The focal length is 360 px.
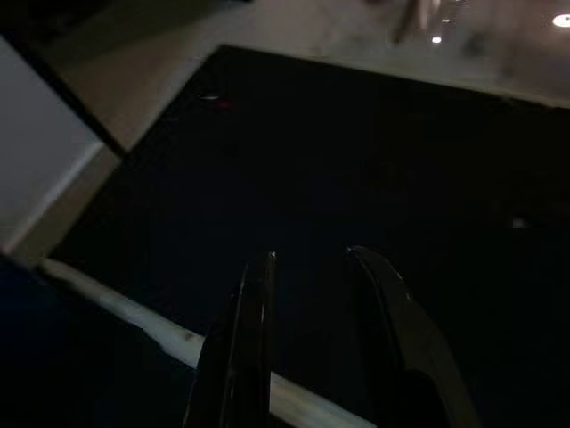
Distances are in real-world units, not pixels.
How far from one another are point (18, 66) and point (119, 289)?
0.557 meters

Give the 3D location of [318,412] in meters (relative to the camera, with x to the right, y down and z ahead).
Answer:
(0.065, 0.390, 0.697)

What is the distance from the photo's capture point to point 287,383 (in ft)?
2.375

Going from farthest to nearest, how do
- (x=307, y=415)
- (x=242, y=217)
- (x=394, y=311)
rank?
(x=242, y=217) → (x=307, y=415) → (x=394, y=311)

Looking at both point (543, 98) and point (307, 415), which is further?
point (543, 98)

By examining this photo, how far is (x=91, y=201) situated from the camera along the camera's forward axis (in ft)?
3.436

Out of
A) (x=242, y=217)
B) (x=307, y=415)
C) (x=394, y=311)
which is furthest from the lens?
(x=242, y=217)

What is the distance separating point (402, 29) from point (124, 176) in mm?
970

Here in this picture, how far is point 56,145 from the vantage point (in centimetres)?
94.2

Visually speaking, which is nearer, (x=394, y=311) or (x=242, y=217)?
(x=394, y=311)

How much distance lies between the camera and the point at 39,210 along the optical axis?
950 millimetres

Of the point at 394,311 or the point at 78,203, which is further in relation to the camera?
the point at 78,203

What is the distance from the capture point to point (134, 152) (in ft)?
3.657

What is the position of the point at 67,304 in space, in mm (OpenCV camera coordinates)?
(-537, 234, 894)

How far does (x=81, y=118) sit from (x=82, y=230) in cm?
30.5

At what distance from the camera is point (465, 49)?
111.8 cm

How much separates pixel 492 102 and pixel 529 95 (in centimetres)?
9.7

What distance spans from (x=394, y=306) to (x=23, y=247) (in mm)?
1109

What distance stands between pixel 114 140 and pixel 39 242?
1.144 feet

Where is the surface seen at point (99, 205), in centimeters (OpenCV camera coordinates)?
(-53.0, -1.2, 103.7)

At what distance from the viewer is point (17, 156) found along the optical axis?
871mm

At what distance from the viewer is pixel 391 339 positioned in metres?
0.071

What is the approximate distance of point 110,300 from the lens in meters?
0.890
